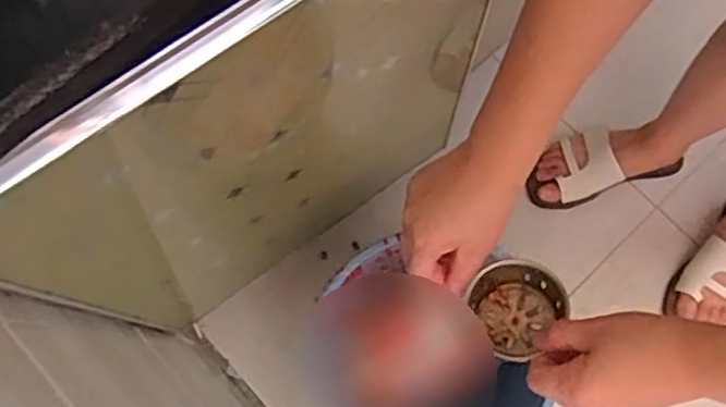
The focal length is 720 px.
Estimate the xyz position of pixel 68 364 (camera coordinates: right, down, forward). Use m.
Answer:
(-0.211, 0.115, 0.514)

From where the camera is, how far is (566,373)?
0.47 m

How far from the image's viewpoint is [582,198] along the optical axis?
103.9 cm

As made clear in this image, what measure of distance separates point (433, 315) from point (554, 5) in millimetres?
531

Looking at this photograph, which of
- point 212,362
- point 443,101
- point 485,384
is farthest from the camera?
point 443,101

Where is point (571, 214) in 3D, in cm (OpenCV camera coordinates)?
(30.8, 1.7, 105.9)

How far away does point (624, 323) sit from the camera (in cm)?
45.2

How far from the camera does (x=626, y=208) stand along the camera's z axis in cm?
105.2

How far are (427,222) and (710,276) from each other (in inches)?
25.49

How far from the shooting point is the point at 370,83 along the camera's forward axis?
3.536 feet

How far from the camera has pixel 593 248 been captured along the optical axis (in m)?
1.04

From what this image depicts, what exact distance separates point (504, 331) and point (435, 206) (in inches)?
4.86

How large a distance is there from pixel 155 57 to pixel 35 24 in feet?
0.45

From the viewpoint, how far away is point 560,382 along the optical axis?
46.7 cm

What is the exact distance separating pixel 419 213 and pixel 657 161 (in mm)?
625

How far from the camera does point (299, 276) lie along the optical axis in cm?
104.5

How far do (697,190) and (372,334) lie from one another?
532 mm

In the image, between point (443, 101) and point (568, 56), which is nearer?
point (568, 56)

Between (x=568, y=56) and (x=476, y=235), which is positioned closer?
(x=568, y=56)

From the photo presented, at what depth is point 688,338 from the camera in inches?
16.32

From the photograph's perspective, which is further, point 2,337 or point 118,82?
point 2,337

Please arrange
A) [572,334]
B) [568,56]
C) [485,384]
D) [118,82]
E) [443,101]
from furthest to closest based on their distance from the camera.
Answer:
[443,101] > [485,384] > [572,334] > [568,56] > [118,82]

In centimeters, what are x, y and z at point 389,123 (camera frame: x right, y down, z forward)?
(4.1, -12.3, 110.5)
